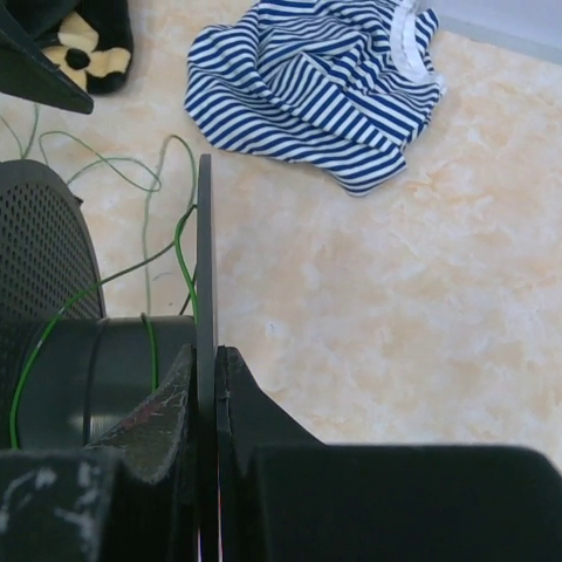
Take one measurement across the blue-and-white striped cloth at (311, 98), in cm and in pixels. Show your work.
Real size ≈ 23.0 cm
Endpoints: (185, 98), (439, 98)
Apparent size = 439 - 185 = 254 px
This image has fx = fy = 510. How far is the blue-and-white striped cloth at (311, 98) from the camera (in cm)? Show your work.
Distance from the camera = focal length * real size / apparent size = 510 * 23.0 / 254 = 46.2 cm
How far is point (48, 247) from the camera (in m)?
0.181
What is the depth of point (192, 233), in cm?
46.4
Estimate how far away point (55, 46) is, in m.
0.512
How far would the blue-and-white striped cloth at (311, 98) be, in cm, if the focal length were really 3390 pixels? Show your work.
Distance from the camera = focal length * real size / apparent size = 3390 * 23.0 / 254 = 307.0 cm
